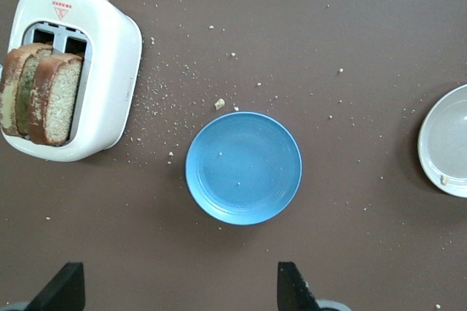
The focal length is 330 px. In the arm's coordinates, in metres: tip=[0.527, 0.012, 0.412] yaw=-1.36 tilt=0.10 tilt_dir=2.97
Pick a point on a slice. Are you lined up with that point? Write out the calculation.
Slice: at (53, 91)
Going straight down, the gripper lands at: (205, 139)
Error right in the picture: about -0.153 m
Error up in the picture: about 0.089 m
Picture right, in the arm's axes = (cos(yaw), sin(yaw)) = (cos(-1.36), sin(-1.36)) = (0.209, -0.978)
Picture up, in the arm's axes = (-sin(yaw), cos(yaw)) = (0.978, 0.209)
Move = error right * picture right + error up * picture up = -0.153 * (0.209, -0.978) + 0.089 * (0.978, 0.209) = (0.055, 0.168) m
Goal = tip + move = (0.527, 0.012) + (0.055, 0.168) = (0.582, 0.180) m
Distance to move = sqrt(0.055^2 + 0.168^2) = 0.177 m
Lined up (within 0.02 m)? 0.177 >= 0.02, so no
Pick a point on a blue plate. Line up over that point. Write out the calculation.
Blue plate: at (244, 160)
Going straight down, the gripper lands at: (205, 139)
Error right in the picture: about 0.067 m
Error up in the picture: about -0.039 m
Picture right, in the arm's axes = (cos(yaw), sin(yaw)) = (cos(-1.36), sin(-1.36)) = (0.209, -0.978)
Picture up, in the arm's axes = (-sin(yaw), cos(yaw)) = (0.978, 0.209)
Move = error right * picture right + error up * picture up = 0.067 * (0.209, -0.978) + (-0.039) * (0.978, 0.209) = (-0.024, -0.074) m
Goal = tip + move = (0.527, 0.012) + (-0.024, -0.074) = (0.503, -0.062) m
Distance to move = sqrt((-0.024)^2 + (-0.074)^2) = 0.078 m
Lined up already (within 0.02 m)? 0.078 >= 0.02, so no
